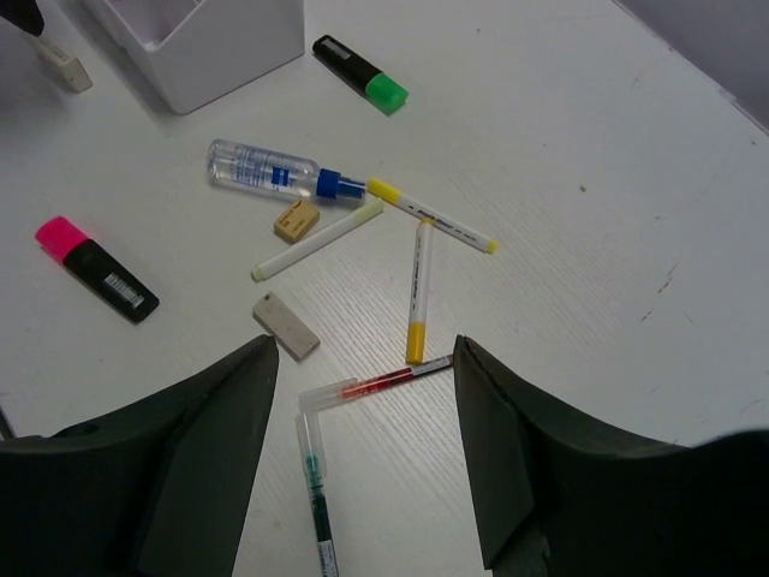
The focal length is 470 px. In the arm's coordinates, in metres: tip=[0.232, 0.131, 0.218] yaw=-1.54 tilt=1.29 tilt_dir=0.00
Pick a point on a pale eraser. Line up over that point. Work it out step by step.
Pale eraser: at (286, 326)
Going straight down, the gripper lands at: (345, 429)
Gap right in the image ≈ -0.046 m
Gap up in the image ≈ 0.072 m
Image right, in the arm's axes = (cos(yaw), sin(yaw)) = (cos(-1.54), sin(-1.54)) = (0.031, -1.000)
Image up, in the arm's axes = (-sin(yaw), cos(yaw)) = (1.000, 0.031)
Move = gap right × image right + gap up × image up = -0.046 × (0.031, -1.000) + 0.072 × (1.000, 0.031) = (0.071, 0.048) m
Target = tip + move = (0.232, 0.131) + (0.071, 0.048) = (0.303, 0.179) m
Length of the move = √(0.071² + 0.048²) = 0.086 m
Lined up already (within 0.02 m)? 0.086 ≥ 0.02, so no
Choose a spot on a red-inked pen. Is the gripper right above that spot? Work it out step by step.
Red-inked pen: at (379, 385)
Going straight down, the gripper lands at: (345, 429)
Gap right in the image ≈ 0.023 m
Gap up in the image ≈ 0.031 m
Image right, in the arm's axes = (cos(yaw), sin(yaw)) = (cos(-1.54), sin(-1.54)) = (0.031, -1.000)
Image up, in the arm's axes = (-sin(yaw), cos(yaw)) = (1.000, 0.031)
Move = gap right × image right + gap up × image up = 0.023 × (0.031, -1.000) + 0.031 × (1.000, 0.031) = (0.032, -0.022) m
Target = tip + move = (0.232, 0.131) + (0.032, -0.022) = (0.264, 0.109) m
Length of the move = √(0.032² + (-0.022)²) = 0.039 m
Lined up (within 0.02 m)? 0.039 ≥ 0.02, so no
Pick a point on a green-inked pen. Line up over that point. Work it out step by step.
Green-inked pen: at (315, 481)
Going straight down, the gripper lands at: (345, 429)
Gap right in the image ≈ -0.019 m
Gap up in the image ≈ -0.034 m
Image right, in the arm's axes = (cos(yaw), sin(yaw)) = (cos(-1.54), sin(-1.54)) = (0.031, -1.000)
Image up, in the arm's axes = (-sin(yaw), cos(yaw)) = (1.000, 0.031)
Move = gap right × image right + gap up × image up = -0.019 × (0.031, -1.000) + (-0.034) × (1.000, 0.031) = (-0.035, 0.018) m
Target = tip + move = (0.232, 0.131) + (-0.035, 0.018) = (0.197, 0.149) m
Length of the move = √((-0.035)² + 0.018²) = 0.039 m
Lined up already (within 0.02 m)? 0.039 ≥ 0.02, so no
